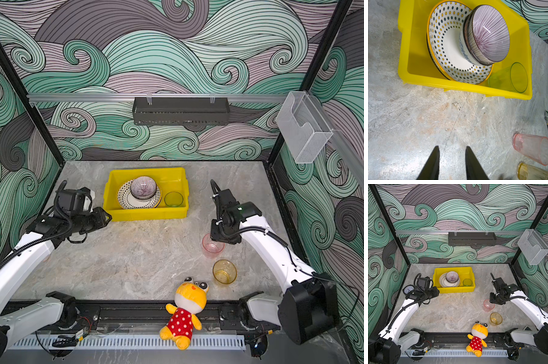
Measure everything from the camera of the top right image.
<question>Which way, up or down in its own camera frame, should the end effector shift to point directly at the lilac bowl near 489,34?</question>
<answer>Up.</answer>
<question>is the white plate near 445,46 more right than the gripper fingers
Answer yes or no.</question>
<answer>No.</answer>
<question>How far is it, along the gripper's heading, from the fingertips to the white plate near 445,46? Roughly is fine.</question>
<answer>8 in.</answer>
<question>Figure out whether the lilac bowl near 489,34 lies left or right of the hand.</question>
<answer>Right.</answer>
